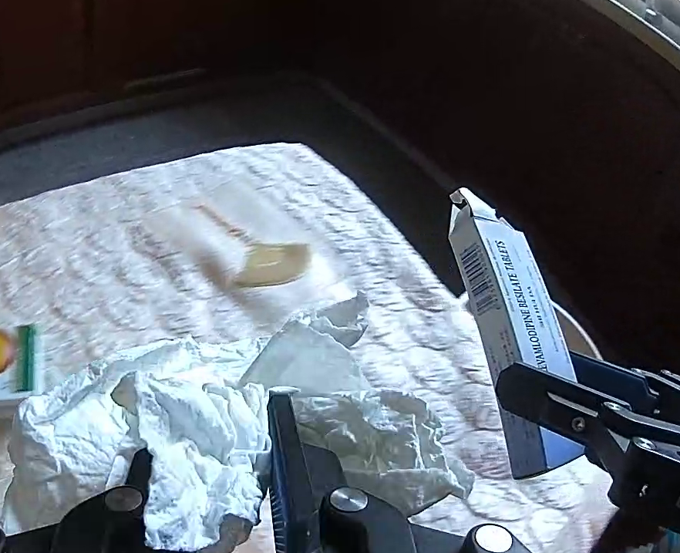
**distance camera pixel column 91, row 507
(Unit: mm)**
65 mm

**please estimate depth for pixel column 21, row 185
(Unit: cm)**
101.1 cm

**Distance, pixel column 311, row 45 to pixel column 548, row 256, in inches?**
43.4 in

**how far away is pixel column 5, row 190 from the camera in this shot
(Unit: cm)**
97.9 cm

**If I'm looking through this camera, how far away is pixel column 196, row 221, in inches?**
14.5 in

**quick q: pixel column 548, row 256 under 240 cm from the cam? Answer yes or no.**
yes

